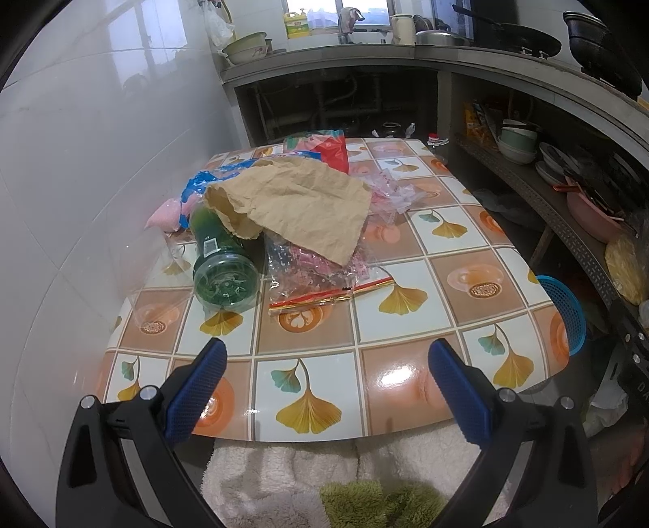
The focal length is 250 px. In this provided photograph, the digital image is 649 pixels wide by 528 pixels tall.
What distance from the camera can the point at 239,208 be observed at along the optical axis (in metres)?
0.26

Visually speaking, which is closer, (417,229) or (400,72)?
(417,229)

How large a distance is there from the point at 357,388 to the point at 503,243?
0.26 metres

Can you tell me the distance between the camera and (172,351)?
0.23m

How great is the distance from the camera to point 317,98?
46.59 inches

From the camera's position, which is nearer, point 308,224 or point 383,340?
point 383,340

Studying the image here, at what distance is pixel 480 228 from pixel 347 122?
1333 millimetres

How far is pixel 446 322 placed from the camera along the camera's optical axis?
0.21 m

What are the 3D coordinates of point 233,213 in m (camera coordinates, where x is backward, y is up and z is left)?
(-0.269, 0.069, 0.106)

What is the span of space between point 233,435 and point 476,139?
3.783 ft

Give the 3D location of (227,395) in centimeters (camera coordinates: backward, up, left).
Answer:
(-19.3, -11.0, 8.8)

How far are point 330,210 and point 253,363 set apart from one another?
0.19 meters

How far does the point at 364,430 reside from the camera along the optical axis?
16.5 cm

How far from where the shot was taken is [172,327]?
24.7cm

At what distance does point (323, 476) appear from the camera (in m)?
0.18

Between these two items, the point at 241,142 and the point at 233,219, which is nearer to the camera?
the point at 233,219

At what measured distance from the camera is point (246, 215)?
0.856 ft

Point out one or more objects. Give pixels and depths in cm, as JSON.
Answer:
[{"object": "green plastic bottle", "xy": [221, 264], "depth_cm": 22.1}, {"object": "red bag", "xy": [332, 150], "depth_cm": 45.4}, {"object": "tiled table", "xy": [401, 333], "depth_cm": 21.2}, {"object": "crumpled brown paper bag", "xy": [300, 207], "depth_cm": 27.8}]
